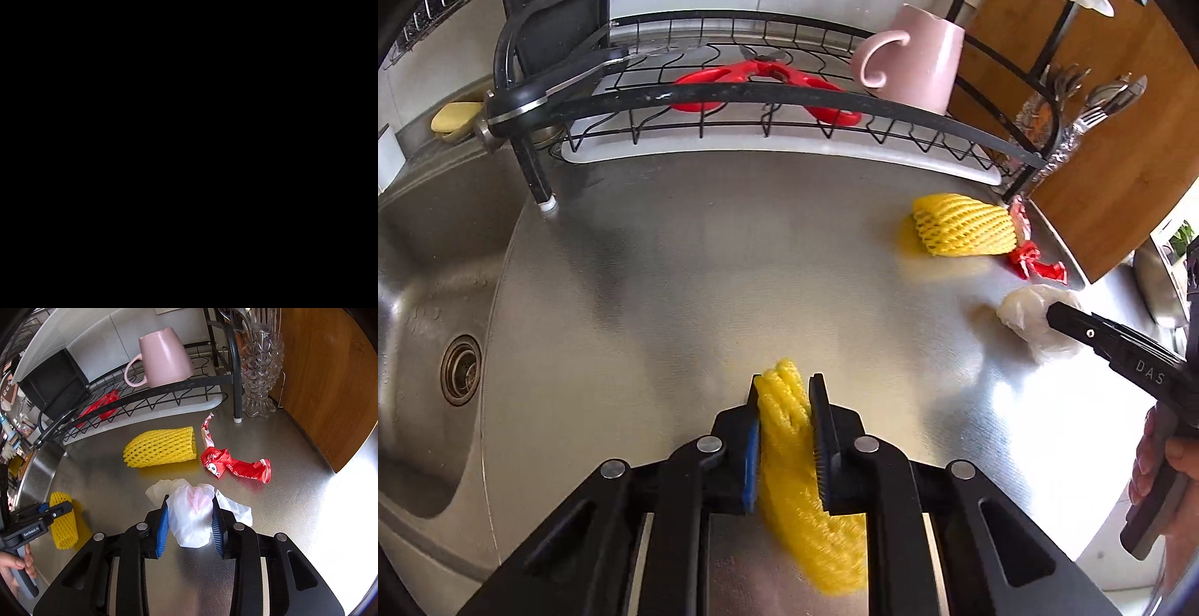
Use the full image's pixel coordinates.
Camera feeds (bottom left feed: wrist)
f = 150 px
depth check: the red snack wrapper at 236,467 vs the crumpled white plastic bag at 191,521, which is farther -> The red snack wrapper is the farther one.
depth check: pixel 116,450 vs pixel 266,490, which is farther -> Pixel 116,450 is the farther one.
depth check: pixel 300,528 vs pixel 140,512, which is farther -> Pixel 140,512 is the farther one.
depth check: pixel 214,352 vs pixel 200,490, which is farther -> Pixel 214,352 is the farther one.
